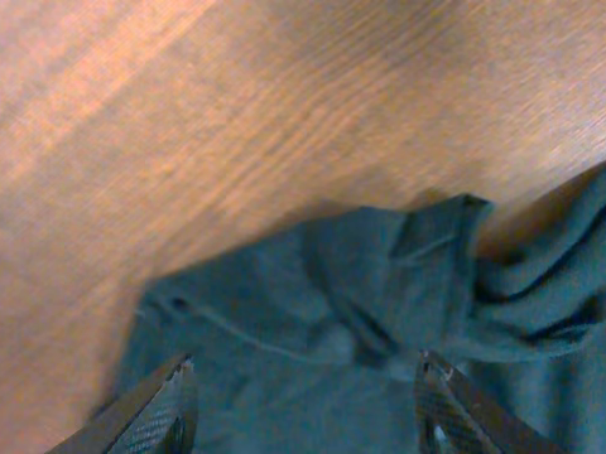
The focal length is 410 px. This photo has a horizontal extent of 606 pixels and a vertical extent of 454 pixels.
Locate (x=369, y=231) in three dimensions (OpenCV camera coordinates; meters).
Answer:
(0.033, 0.002, 0.203)

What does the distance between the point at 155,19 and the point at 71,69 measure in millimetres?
59

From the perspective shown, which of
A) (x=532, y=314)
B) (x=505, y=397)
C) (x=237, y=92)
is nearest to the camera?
(x=532, y=314)

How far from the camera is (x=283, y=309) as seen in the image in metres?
0.211

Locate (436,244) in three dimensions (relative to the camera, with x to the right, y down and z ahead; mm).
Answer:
(62, 8, 191)

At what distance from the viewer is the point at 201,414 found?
0.707 feet

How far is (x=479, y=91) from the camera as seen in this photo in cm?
21.4

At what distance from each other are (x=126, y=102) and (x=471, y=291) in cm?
21.1

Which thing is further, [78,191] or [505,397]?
[78,191]

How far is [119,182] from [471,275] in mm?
192

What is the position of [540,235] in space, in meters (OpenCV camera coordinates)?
(0.111, 0.004, 0.189)

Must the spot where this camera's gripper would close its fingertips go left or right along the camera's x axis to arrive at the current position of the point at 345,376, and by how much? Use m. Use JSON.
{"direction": "right", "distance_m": 0.022}

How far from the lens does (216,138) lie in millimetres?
228

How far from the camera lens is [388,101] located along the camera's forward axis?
21.9cm

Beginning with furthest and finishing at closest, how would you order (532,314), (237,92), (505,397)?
(237,92), (505,397), (532,314)

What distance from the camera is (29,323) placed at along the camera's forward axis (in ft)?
0.760

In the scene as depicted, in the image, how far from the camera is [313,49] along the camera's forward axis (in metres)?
0.226

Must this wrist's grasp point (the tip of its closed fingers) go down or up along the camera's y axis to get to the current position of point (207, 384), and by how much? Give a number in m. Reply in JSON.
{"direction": "down", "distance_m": 0.049}

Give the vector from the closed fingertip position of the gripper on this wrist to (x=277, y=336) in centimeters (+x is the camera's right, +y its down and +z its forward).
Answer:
(-1.3, 2.1, 11.1)

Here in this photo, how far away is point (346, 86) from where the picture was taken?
0.222 metres

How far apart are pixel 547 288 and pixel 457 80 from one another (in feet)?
0.376

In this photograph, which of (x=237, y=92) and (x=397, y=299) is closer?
(x=397, y=299)

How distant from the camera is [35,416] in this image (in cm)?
23.2

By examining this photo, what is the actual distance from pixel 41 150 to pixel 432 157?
22.3 centimetres

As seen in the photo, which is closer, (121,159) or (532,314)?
(532,314)

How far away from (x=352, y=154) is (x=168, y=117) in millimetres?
106

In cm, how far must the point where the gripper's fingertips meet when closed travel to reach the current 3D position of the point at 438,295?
10.8
